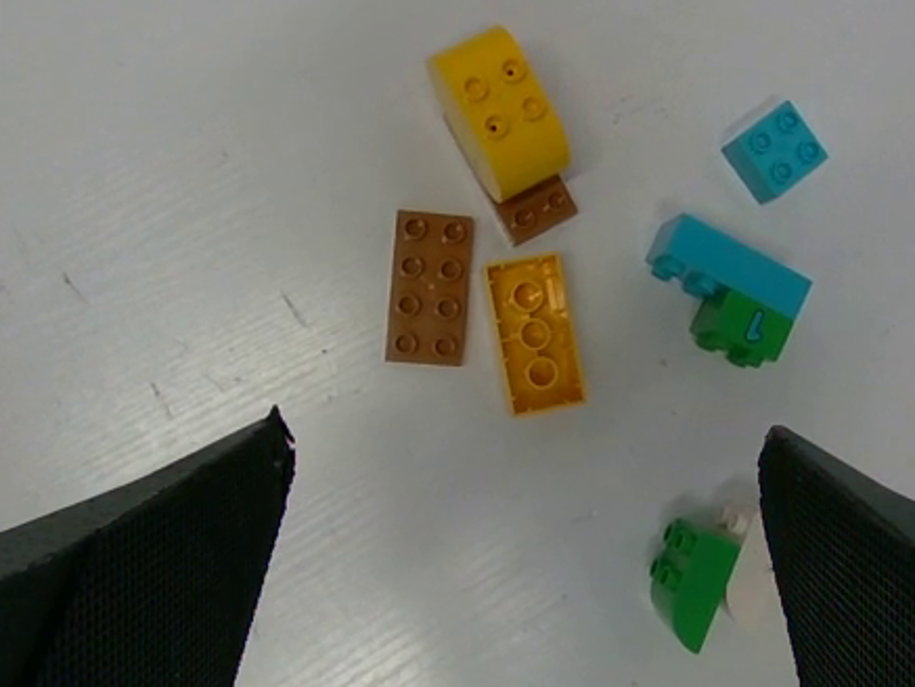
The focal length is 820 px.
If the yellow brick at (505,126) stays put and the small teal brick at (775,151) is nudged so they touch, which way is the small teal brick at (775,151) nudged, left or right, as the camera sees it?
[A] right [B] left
B
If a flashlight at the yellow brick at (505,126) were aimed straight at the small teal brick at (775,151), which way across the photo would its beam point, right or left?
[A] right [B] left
A
